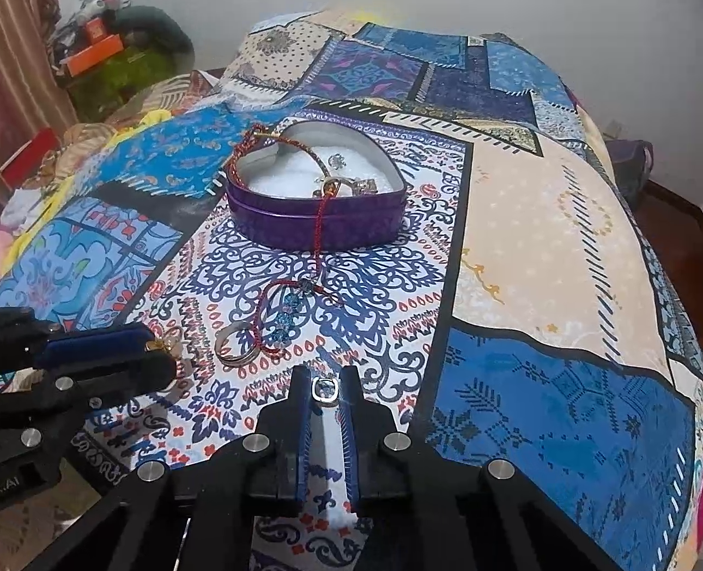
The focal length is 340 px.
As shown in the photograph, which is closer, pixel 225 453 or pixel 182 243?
pixel 225 453

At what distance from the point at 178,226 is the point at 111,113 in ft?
5.367

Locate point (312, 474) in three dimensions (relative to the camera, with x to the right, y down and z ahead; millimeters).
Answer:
(-12, 63, 99)

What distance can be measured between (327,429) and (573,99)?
765 mm

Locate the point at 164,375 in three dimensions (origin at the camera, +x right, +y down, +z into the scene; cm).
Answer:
(-7.2, 3.5, 11.3)

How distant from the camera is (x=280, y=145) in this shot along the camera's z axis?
0.201 metres

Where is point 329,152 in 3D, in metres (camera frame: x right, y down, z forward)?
(-0.013, -0.088, 0.211)

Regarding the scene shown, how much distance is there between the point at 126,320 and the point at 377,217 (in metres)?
0.154

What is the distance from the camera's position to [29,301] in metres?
0.168

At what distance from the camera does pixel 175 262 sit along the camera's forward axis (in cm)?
19.1

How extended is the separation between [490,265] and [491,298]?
1.02 inches

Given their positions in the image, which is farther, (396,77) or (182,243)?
(396,77)

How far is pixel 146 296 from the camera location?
0.569 feet

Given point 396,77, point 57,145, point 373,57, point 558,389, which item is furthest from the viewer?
point 57,145

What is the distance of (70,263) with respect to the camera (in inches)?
7.12

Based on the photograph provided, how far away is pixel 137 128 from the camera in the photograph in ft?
1.723

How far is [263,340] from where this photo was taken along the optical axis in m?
0.143

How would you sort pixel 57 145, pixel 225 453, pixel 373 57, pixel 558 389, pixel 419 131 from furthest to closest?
pixel 57 145 → pixel 373 57 → pixel 419 131 → pixel 558 389 → pixel 225 453

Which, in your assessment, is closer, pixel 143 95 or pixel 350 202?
pixel 350 202

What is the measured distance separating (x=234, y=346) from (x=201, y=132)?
0.868ft

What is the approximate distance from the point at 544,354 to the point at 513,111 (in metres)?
0.516

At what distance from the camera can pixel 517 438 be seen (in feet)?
0.342

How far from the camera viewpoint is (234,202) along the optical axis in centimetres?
17.0
